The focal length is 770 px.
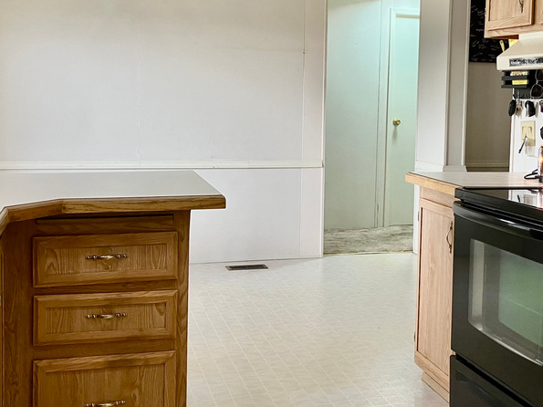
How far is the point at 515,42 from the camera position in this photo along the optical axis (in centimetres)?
313

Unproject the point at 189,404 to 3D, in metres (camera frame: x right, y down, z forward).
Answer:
(-0.32, 0.79, 3.10)

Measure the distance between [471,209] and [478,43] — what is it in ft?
10.3

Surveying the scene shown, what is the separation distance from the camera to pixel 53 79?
17.1 feet

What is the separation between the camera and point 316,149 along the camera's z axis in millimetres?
5668

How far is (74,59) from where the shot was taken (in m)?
5.23

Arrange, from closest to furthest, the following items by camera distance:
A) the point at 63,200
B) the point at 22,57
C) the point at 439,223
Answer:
the point at 63,200, the point at 439,223, the point at 22,57

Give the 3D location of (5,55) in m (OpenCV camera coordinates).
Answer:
(-1.75, -0.98, 5.14)

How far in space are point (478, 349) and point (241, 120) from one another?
10.6 ft

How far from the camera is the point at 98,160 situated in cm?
534

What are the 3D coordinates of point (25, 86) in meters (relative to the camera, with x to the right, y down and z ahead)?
(-1.64, -0.79, 5.20)

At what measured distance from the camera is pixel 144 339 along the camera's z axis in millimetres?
2528

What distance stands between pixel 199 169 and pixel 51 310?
123 inches

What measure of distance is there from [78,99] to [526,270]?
3704mm

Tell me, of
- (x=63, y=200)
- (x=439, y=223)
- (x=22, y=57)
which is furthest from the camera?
(x=22, y=57)

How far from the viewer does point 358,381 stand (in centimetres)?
333

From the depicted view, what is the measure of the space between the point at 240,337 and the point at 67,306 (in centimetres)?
160

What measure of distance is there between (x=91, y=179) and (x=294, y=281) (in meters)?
2.34

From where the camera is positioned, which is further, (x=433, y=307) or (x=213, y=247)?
(x=213, y=247)

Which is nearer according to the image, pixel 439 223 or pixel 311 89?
pixel 439 223

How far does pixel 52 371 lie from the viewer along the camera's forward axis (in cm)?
247

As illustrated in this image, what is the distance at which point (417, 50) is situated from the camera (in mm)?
7078

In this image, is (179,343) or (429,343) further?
(429,343)
